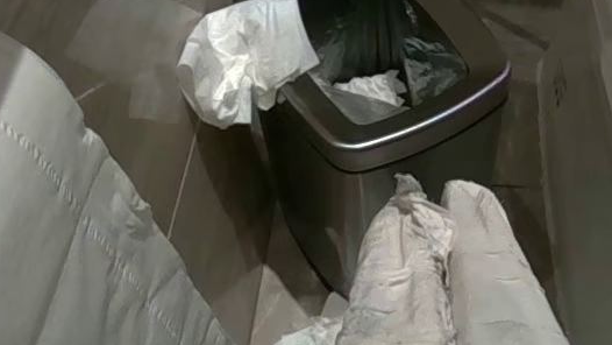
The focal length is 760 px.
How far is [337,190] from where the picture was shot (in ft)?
2.022

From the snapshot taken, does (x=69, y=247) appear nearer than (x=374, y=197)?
Yes

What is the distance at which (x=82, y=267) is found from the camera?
0.736ft

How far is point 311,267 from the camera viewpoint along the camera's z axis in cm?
83.4

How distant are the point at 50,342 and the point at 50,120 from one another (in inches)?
2.36

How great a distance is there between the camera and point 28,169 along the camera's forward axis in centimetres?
20.2

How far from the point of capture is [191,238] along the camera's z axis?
61.6 cm

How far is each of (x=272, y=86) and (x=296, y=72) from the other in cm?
2.2

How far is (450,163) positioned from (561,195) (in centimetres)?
23.2

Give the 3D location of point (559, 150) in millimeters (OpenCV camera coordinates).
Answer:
(262, -23, 775)

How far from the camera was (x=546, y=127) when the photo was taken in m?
0.831

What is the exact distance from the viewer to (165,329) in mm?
279

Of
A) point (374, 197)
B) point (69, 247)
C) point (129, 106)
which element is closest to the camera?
point (69, 247)

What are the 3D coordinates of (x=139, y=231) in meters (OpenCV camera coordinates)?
(-0.055, 0.020, 0.258)

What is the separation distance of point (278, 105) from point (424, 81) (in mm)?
159

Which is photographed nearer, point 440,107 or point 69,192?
point 69,192

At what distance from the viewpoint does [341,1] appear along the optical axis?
717mm

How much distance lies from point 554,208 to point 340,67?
0.921ft

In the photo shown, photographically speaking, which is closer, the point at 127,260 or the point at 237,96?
the point at 127,260

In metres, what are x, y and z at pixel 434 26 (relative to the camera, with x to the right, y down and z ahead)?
(0.110, -0.123, 0.652)

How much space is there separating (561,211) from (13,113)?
0.692 m

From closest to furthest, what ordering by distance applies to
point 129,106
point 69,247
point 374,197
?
point 69,247
point 129,106
point 374,197

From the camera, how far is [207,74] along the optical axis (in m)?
0.588
